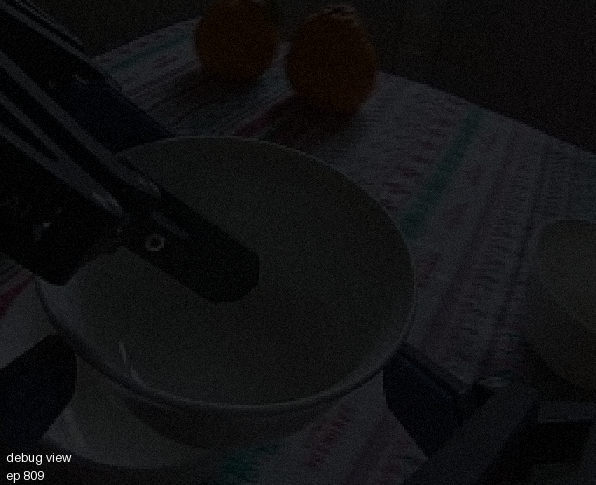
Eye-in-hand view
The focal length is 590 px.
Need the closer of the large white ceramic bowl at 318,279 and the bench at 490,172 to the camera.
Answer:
The large white ceramic bowl
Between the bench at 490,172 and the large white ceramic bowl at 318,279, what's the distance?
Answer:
341 millimeters
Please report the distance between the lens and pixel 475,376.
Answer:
300 millimeters
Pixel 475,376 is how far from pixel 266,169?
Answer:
180 millimeters
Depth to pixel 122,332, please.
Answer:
162 millimeters
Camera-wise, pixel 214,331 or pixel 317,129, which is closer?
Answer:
Pixel 214,331
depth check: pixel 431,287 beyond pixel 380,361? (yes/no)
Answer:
Yes
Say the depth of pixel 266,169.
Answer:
188 millimeters
